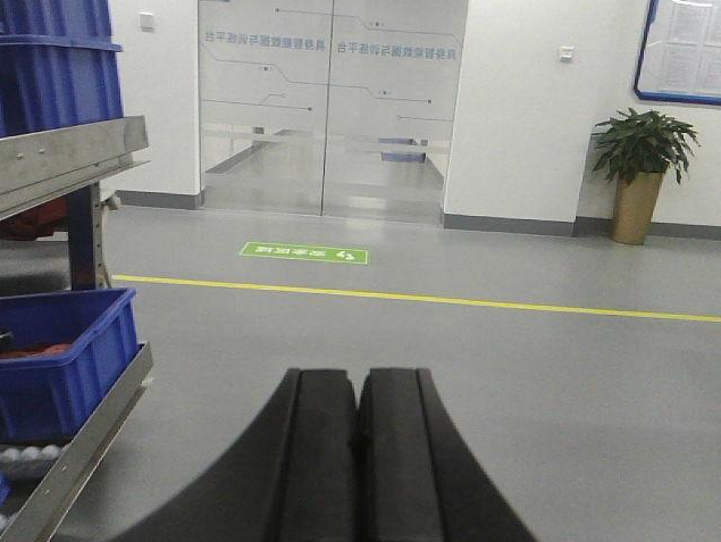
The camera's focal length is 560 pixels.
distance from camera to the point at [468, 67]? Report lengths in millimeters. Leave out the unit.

3777

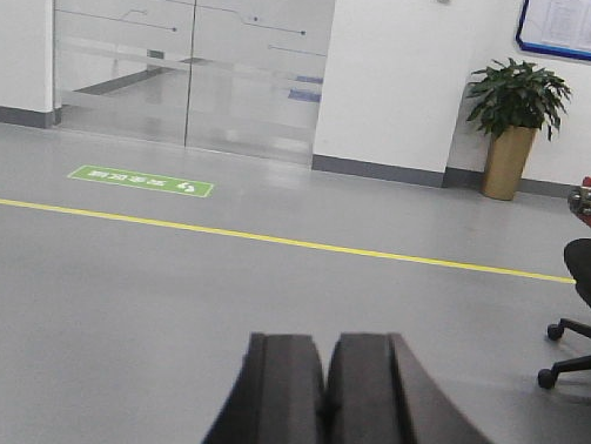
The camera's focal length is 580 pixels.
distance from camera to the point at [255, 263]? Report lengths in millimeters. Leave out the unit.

2438

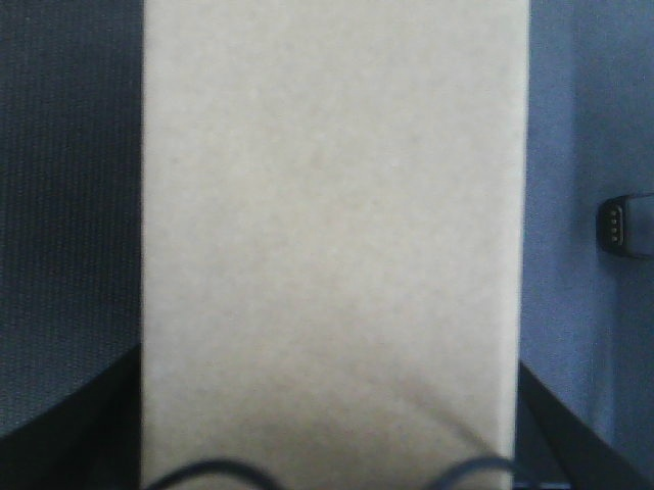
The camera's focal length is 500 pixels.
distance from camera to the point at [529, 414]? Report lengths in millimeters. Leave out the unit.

80

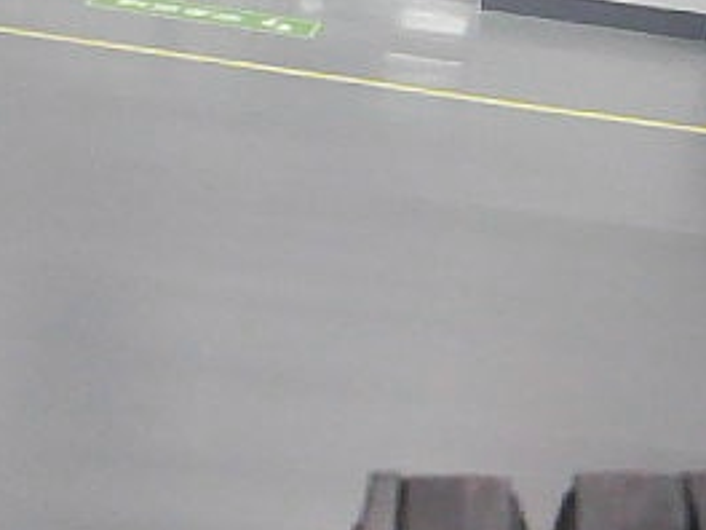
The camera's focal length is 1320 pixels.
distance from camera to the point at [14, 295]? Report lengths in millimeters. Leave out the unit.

2374

